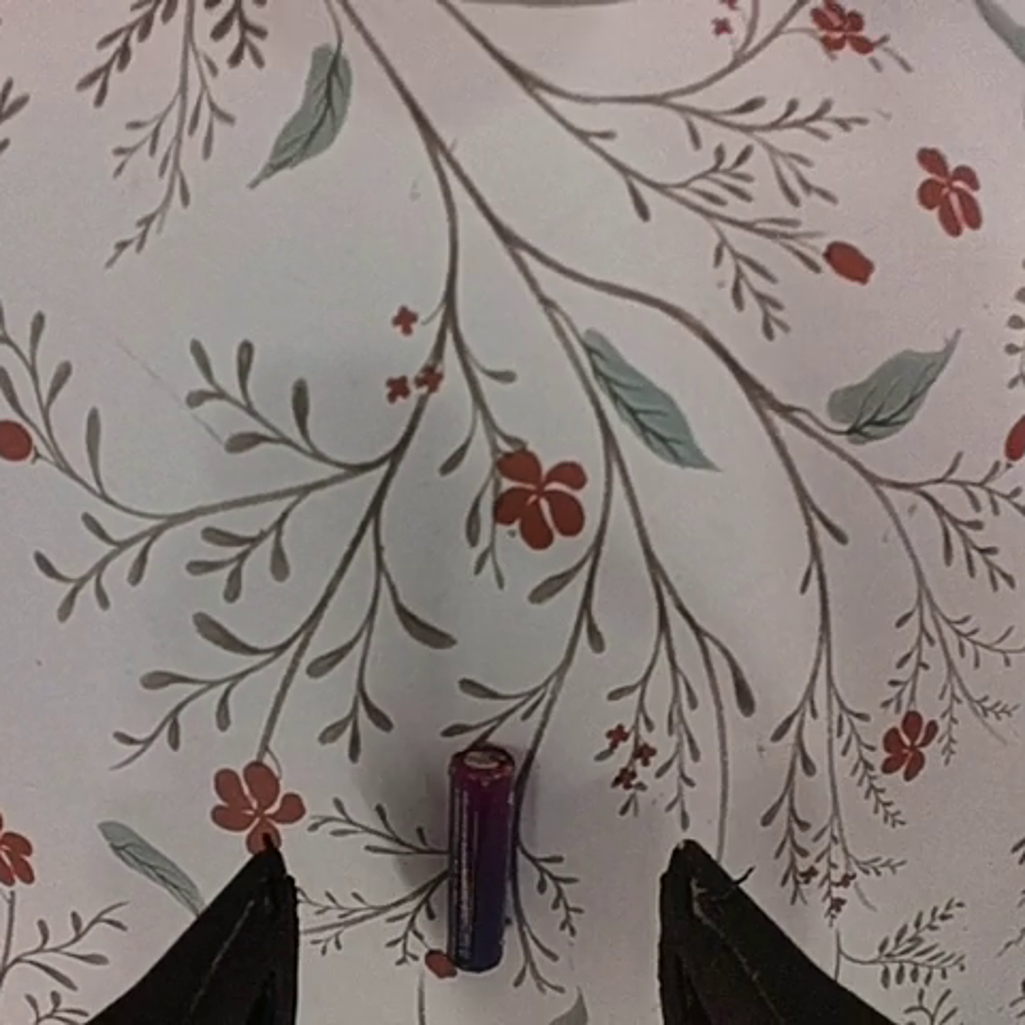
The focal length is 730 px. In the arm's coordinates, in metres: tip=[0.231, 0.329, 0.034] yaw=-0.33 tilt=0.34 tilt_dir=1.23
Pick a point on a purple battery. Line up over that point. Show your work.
Purple battery: at (479, 769)
Where the gripper would land: (475, 822)
Offset right in the image ≈ 0.000 m
Offset up in the image ≈ 0.009 m
Image right, in the arm's axes = (cos(yaw), sin(yaw)) = (cos(-0.33), sin(-0.33)) = (0.946, -0.324)
Image up, in the arm's axes = (-sin(yaw), cos(yaw)) = (0.324, 0.946)
Move = offset right × image right + offset up × image up = 0.000 × (0.946, -0.324) + 0.009 × (0.324, 0.946) = (0.003, 0.009) m
New position = tip + move = (0.231, 0.329) + (0.003, 0.009) = (0.234, 0.338) m
Length of the move = √(0.003² + 0.009²) = 0.009 m
Lined up before the move (within 0.02 m)? 0.009 < 0.02, so yes
